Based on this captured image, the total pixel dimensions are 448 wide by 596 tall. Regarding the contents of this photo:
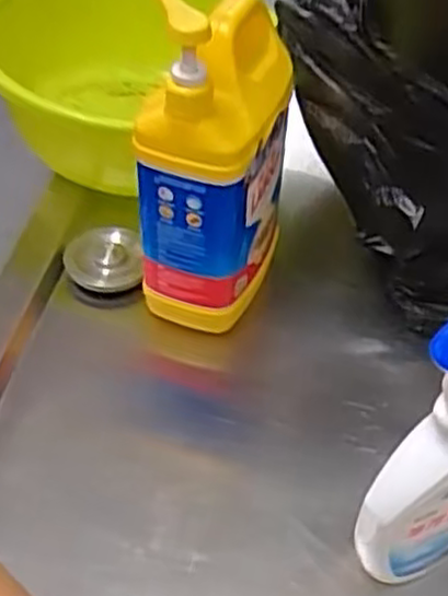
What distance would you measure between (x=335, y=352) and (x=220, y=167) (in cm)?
33.8

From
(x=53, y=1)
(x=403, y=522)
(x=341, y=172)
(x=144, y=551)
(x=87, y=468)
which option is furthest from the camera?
(x=53, y=1)

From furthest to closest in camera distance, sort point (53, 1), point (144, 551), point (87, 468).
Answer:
point (53, 1)
point (87, 468)
point (144, 551)

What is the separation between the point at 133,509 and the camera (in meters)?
0.597

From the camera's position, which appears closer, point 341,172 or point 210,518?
point 210,518

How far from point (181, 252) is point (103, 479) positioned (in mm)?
197

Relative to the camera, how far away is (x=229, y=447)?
25.72 inches

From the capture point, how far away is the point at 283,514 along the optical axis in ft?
1.925

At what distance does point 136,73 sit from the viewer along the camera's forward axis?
968mm

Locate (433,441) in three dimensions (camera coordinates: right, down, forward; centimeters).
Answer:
(12.5, 8.6, 45.9)

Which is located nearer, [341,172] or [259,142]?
[259,142]

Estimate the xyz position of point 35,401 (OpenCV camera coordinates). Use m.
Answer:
(-0.164, 0.091, 0.680)

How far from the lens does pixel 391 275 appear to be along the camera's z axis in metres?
0.746

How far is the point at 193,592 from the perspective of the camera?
1.780 feet

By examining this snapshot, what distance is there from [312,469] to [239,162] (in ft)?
0.814

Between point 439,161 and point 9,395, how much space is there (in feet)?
1.373

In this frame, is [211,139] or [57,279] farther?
[57,279]

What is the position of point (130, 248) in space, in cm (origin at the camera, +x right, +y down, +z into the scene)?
(-9.2, -4.8, 78.9)

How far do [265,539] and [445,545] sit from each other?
0.130 meters

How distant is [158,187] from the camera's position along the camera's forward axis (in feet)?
2.023

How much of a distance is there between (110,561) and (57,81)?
66.4cm

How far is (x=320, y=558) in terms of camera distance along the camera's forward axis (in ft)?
1.846

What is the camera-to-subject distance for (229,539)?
0.571 m
